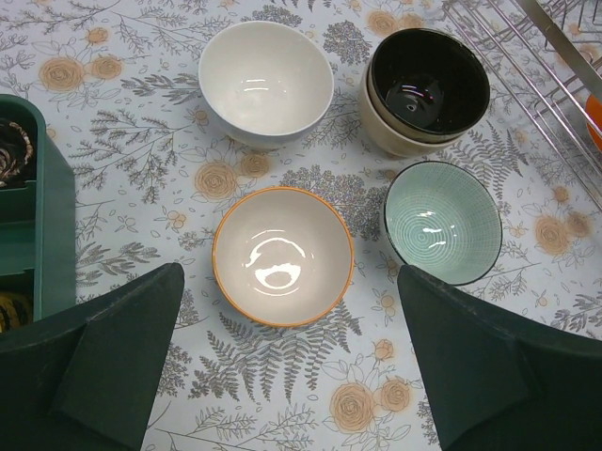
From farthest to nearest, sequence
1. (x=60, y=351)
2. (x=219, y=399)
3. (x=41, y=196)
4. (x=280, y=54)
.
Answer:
(x=280, y=54) > (x=219, y=399) > (x=41, y=196) > (x=60, y=351)

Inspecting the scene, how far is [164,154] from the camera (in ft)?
1.14

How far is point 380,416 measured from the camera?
0.32 metres

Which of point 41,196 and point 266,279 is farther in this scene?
point 266,279

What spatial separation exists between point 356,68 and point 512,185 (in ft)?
0.72

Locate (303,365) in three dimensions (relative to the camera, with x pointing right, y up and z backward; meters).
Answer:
(0.008, -0.117, -0.317)

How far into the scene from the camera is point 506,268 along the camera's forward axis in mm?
381

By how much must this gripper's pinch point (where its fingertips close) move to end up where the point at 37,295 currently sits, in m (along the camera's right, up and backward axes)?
(-0.152, -0.022, -0.069)

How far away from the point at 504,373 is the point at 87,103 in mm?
392

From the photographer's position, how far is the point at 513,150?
42.5 cm

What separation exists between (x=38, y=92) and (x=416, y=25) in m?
0.42

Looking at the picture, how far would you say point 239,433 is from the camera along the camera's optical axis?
294mm

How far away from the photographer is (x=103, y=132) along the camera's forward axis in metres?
0.34

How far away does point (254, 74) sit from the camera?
0.35m

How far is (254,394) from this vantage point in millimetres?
304

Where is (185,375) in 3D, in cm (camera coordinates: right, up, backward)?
(-8.8, -11.9, -29.8)

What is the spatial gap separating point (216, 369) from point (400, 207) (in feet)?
0.73

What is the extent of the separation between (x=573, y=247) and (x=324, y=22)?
0.38m

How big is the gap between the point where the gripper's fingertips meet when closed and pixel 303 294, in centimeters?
18.5

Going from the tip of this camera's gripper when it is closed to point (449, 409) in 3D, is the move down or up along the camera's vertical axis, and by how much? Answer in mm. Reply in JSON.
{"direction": "down", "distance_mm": 33}

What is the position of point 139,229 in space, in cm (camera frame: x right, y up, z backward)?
(-13.6, -0.1, -32.4)

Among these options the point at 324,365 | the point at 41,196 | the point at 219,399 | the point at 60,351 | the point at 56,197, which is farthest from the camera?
the point at 324,365

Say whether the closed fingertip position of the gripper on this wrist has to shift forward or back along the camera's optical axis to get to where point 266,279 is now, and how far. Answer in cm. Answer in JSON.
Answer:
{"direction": "forward", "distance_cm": 18.1}

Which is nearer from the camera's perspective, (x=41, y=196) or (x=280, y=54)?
(x=41, y=196)

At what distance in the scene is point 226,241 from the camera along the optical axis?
0.31 m

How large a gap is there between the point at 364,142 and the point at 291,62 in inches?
4.35

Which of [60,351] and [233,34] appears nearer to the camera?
[60,351]
